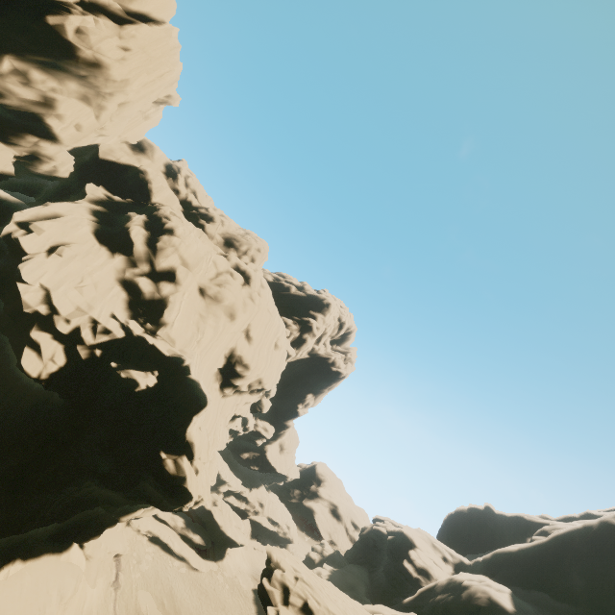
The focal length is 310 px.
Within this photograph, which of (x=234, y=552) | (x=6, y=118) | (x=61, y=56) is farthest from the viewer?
(x=234, y=552)

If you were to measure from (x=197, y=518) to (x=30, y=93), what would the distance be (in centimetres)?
5517

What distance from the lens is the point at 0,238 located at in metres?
19.6

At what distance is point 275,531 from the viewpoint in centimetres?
6303

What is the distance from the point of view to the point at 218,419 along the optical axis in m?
28.6

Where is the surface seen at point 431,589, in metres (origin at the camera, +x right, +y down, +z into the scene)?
(15.23, 34.51, 37.62)

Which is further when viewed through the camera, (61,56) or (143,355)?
(61,56)

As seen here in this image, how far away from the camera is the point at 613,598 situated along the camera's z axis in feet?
109

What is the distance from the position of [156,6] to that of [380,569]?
73513 millimetres

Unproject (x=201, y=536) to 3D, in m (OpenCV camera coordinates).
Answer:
(-15.39, 33.21, 44.56)

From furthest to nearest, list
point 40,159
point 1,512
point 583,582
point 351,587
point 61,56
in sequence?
point 351,587 > point 583,582 > point 40,159 > point 61,56 > point 1,512

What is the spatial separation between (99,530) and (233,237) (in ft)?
115

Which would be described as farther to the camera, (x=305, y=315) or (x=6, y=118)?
(x=305, y=315)

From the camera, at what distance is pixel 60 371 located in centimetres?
1656

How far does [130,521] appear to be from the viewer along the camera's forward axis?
1567 inches

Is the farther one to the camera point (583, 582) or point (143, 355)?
point (583, 582)

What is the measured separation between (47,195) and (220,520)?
4932 centimetres

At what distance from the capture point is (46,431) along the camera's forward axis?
16625mm

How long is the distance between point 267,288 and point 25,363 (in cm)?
2328

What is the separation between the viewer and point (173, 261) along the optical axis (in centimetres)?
2753

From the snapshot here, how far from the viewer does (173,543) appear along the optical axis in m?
40.8

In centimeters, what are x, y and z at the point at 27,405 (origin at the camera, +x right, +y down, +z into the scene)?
(-1561, 544, 1714)

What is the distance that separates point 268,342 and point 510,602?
37.3 metres
